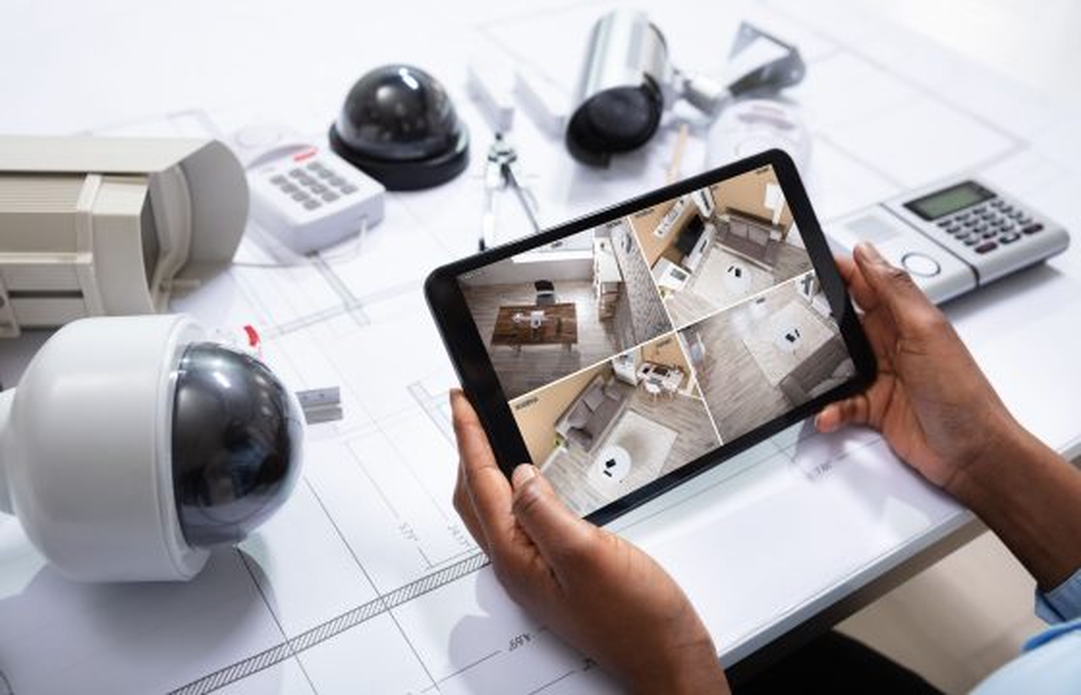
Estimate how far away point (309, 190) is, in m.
1.030
